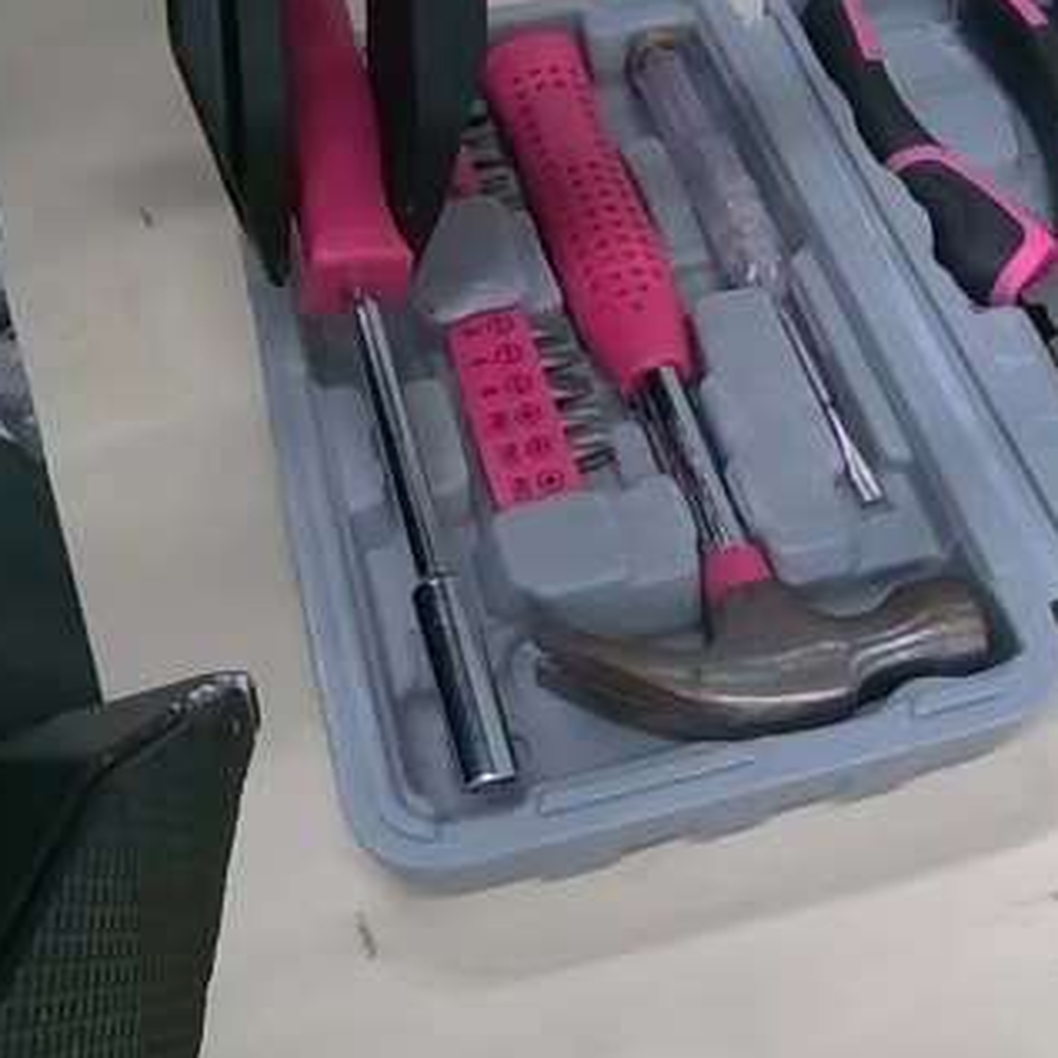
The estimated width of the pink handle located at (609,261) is 2.1 cm.
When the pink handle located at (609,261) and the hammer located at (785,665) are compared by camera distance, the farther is the pink handle.
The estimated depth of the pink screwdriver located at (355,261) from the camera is 22.1 cm.
